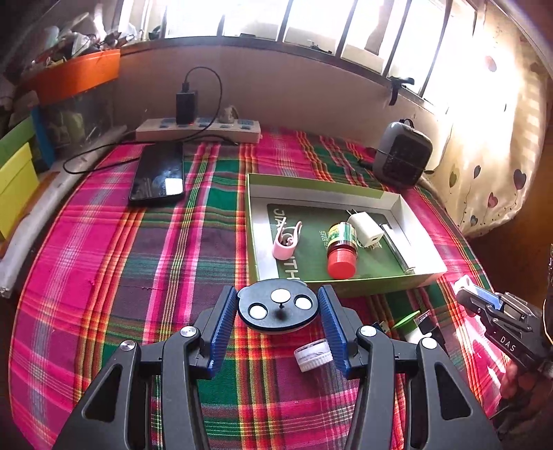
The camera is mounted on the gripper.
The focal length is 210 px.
Suppose the robot picks up the phone, then the white charger plug. Which way does its hand move between the picks, right or left? Format: JSON
Answer: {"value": "right"}
Subtracting the camera distance of the white charger plug from that of the black round disc, is the result negative or positive? Format: JSON
Answer: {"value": "negative"}
Using clock directions with 12 straight ahead, is the phone nearer 3 o'clock or 9 o'clock for someone in front of the camera facing it? Format: JSON
Answer: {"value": "3 o'clock"}
If a caption for this image read 'the black round disc is on the right, the white charger plug is on the left', would the caption contain an error? Format: JSON
Answer: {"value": "yes"}
Which direction should the black round disc be pushed, toward the camera or away from the camera, so it ends up the same distance from the lens as the white charger plug? Format: JSON
Answer: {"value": "away from the camera"}
